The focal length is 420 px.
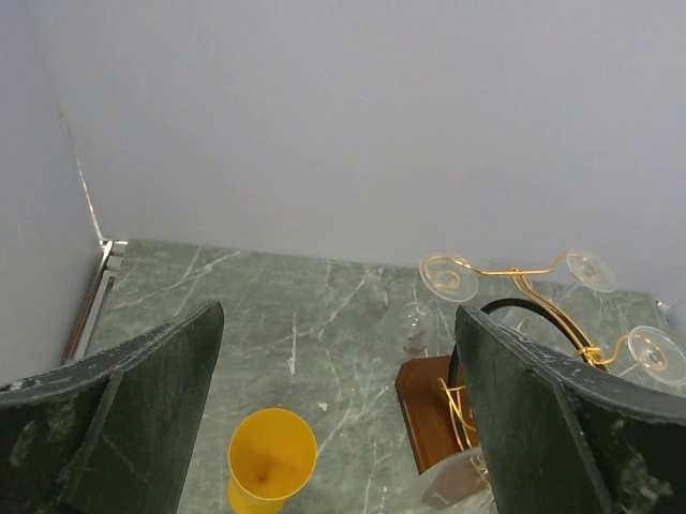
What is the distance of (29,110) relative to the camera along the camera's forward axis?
16.98 inches

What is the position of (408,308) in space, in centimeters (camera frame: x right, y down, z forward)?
(11.9, 8.8, 75.0)

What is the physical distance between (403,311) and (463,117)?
1.123 feet

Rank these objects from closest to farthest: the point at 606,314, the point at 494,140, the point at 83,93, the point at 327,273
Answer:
1. the point at 83,93
2. the point at 494,140
3. the point at 327,273
4. the point at 606,314

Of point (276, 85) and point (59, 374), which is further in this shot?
point (276, 85)

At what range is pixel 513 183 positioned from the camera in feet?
2.147

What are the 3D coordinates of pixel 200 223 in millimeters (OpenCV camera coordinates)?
(-229, -59, 680)

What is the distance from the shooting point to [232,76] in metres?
0.490

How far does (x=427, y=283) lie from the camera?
1.502ft

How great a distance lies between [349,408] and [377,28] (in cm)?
49.7

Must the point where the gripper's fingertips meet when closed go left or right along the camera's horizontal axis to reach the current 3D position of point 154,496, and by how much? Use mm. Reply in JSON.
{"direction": "left", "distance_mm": 45}

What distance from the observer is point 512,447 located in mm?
97

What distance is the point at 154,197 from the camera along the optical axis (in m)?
0.630

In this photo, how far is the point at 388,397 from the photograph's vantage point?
0.637 metres

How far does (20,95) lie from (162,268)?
0.317 m

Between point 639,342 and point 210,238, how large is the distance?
0.620 metres

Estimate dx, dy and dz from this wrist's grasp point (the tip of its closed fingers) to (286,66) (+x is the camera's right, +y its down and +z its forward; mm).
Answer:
(-65, -243, 336)

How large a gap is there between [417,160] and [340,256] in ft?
0.798

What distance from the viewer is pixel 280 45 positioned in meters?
0.466

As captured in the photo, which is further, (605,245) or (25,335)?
(605,245)

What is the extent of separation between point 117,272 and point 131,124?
0.243m

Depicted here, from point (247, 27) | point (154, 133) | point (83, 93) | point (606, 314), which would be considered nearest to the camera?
point (247, 27)

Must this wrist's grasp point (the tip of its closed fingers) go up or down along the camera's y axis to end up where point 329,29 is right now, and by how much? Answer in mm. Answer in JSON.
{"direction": "up", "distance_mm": 270}

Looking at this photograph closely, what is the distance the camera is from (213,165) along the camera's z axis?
59.0 centimetres

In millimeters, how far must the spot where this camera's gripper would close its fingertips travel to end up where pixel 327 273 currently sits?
603

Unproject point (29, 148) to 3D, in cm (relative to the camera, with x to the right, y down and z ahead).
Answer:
(-33.0, -11.8, 43.8)
